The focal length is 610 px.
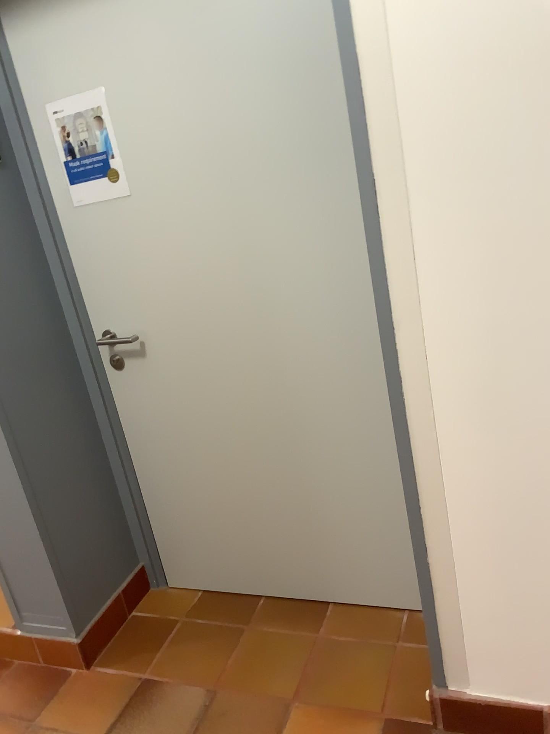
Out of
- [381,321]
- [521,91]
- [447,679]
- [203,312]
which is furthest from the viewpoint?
[203,312]

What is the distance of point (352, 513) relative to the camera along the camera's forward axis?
1908 mm

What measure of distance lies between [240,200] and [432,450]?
85 cm

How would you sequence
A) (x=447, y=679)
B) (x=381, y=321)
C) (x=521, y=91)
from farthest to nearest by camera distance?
(x=447, y=679) → (x=381, y=321) → (x=521, y=91)

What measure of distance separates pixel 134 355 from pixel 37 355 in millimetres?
298

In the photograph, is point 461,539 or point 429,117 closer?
point 429,117

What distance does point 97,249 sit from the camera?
75.0 inches

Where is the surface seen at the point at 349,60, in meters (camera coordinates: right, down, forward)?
(0.14, -0.54, 1.10)

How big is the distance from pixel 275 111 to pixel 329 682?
5.17 feet

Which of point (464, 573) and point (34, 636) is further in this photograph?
point (34, 636)

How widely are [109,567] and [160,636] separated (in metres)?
0.30

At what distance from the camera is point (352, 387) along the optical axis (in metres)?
1.76

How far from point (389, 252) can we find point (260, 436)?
0.91 metres

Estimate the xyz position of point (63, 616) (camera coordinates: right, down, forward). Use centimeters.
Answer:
(-68, 83, 196)

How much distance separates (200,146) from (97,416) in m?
0.99

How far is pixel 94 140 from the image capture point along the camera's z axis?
1.76 m

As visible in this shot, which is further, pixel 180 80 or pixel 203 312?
pixel 203 312

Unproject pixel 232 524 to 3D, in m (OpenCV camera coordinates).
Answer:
(-0.14, 0.57, 2.11)

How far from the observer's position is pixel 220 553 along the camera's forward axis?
217 cm

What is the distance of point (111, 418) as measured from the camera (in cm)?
212

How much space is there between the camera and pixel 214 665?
190 cm

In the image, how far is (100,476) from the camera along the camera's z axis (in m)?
2.15

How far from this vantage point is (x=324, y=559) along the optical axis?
2012 millimetres
